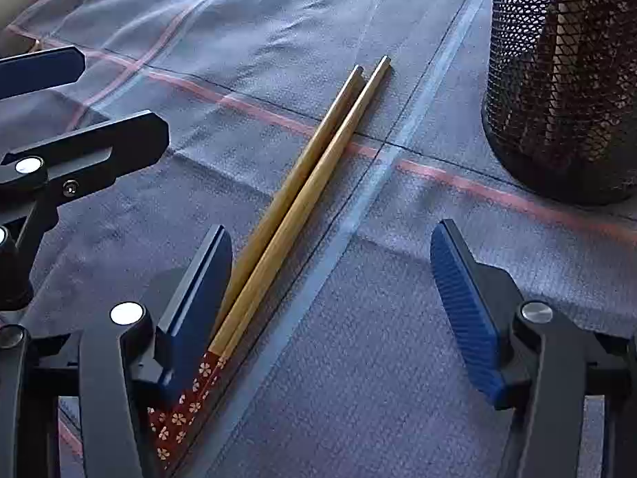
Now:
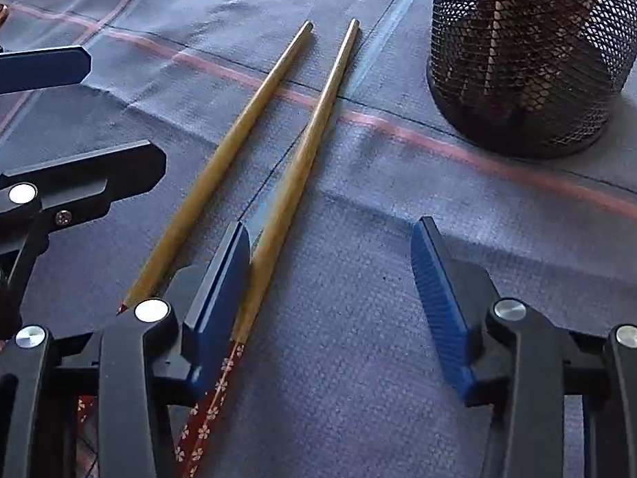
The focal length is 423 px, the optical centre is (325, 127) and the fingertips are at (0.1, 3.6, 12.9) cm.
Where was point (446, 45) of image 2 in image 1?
[504, 93]
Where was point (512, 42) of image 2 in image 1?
[573, 93]
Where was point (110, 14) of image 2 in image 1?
[149, 53]
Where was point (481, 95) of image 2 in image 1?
[541, 145]
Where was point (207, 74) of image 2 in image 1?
[256, 121]
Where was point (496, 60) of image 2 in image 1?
[558, 111]
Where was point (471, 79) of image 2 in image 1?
[530, 128]
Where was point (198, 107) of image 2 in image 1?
[248, 156]
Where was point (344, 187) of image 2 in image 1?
[405, 242]
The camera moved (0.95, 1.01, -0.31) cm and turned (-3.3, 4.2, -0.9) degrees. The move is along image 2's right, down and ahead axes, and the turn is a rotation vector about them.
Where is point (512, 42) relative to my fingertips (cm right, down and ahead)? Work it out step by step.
Match in image 1: (573, 93)
Lens distortion: too large to triangulate
Depth by eye ~ 10.9 cm
Right of the camera ~ 5.3 cm
Down from the camera ~ -2.4 cm
From the fingertips = (right, down, depth) - fingertips = (5.3, -2.4, 10.9) - (0.1, 3.6, 12.9) = (5.2, -6.0, -2.0) cm
Would closing now pinch that exact spot? no
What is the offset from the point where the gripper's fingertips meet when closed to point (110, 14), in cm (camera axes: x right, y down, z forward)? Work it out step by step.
Match in image 1: (149, 53)
Lens distortion: too large to triangulate
Depth by eye ~ 23.7 cm
Right of the camera ~ -13.6 cm
Down from the camera ~ -7.2 cm
From the fingertips = (right, down, depth) - fingertips = (-13.6, -7.2, 23.7) - (0.1, 3.6, 12.9) = (-13.7, -10.8, 10.8) cm
Would closing now pinch that exact spot? no
